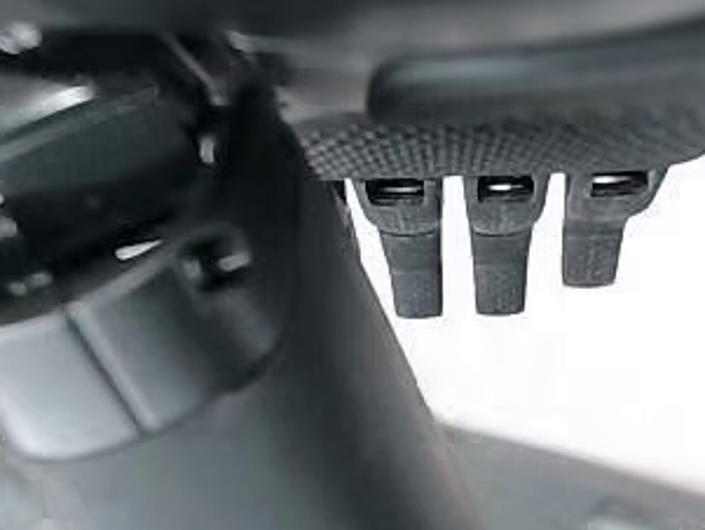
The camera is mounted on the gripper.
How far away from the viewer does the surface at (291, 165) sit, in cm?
6.4cm

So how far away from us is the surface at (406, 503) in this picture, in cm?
6.7cm

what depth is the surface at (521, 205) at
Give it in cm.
14.5cm

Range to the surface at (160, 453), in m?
0.056m

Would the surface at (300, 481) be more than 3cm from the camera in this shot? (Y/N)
Y

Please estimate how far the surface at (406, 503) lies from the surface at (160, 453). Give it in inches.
1.0in

